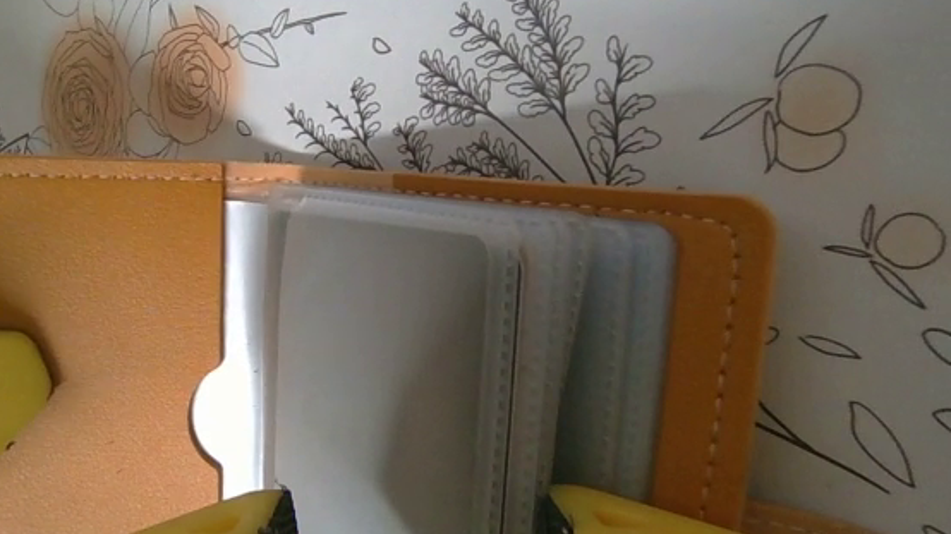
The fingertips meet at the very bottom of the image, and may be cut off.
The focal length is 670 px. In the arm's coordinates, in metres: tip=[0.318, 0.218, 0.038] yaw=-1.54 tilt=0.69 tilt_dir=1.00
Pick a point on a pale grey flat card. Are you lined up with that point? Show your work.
Pale grey flat card: at (387, 400)
Spot straight below the gripper: (416, 517)
Offset right in the picture: about -0.006 m
Offset up in the picture: about 0.015 m
Picture right, in the arm's axes = (cos(yaw), sin(yaw)) = (cos(-1.54), sin(-1.54)) = (0.031, -1.000)
Picture up, in the arm's axes = (-sin(yaw), cos(yaw)) = (1.000, 0.031)
Move = offset right * picture right + offset up * picture up = -0.006 * (0.031, -1.000) + 0.015 * (1.000, 0.031) = (0.015, 0.006) m
New position = tip + move = (0.318, 0.218) + (0.015, 0.006) = (0.333, 0.224) m
Distance to move = sqrt(0.015^2 + 0.006^2) = 0.016 m
Lined up (within 0.02 m)? 0.016 < 0.02, so yes
